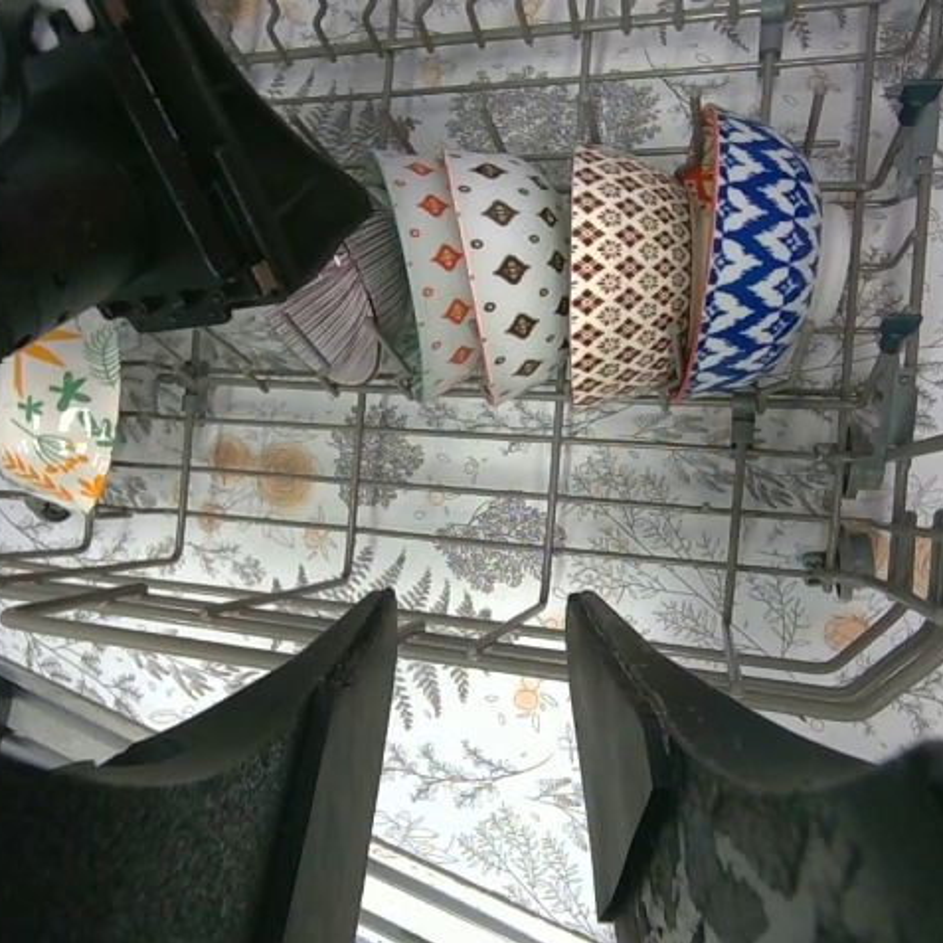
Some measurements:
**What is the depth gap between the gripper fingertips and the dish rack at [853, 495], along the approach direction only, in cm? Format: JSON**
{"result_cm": 15.6}

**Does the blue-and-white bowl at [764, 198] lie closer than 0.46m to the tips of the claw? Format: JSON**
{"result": true}

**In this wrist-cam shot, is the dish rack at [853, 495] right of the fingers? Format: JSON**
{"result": true}

